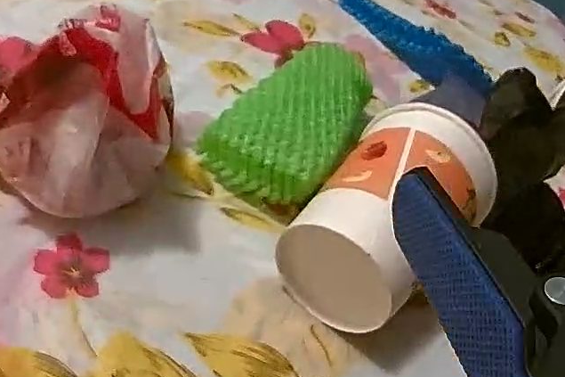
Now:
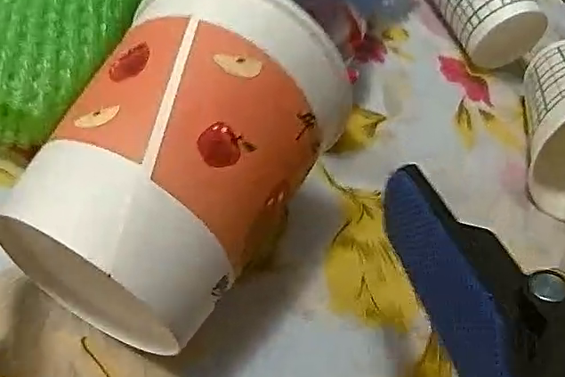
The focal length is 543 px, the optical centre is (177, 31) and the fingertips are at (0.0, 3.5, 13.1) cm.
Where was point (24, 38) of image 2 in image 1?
[295, 134]
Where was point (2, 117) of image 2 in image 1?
[273, 182]
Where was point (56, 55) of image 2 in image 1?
[316, 147]
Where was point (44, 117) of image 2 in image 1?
[308, 183]
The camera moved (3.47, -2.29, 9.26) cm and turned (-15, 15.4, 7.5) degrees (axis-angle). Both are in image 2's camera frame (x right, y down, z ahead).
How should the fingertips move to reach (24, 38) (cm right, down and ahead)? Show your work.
In image 1: (295, 134)
Lens distortion: too large to triangulate
Estimated depth ≈ 16.3 cm
Right of the camera = (x − centre x) × depth / focal length = (24 − 177) × 16.3 / 543 = -4.6 cm
Down from the camera = (y − centre y) × depth / focal length = (38 − 31) × 16.3 / 543 = 0.2 cm
From the fingertips = (right, down, depth) − fingertips = (-4.6, 0.2, 16.3) − (0.0, 3.5, 13.1) = (-4.6, -3.3, 3.2) cm
If I closed now, would that point be between the fingertips? no
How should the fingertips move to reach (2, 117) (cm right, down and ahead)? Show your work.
In image 1: (273, 182)
Lens distortion: too large to triangulate
Estimated depth ≈ 15.0 cm
Right of the camera ≈ -5.1 cm
Down from the camera ≈ 2.5 cm
From the fingertips = (right, down, depth) − fingertips = (-5.1, 2.5, 15.0) − (0.0, 3.5, 13.1) = (-5.1, -1.0, 1.9) cm
If I closed now, would that point be between the fingertips? no
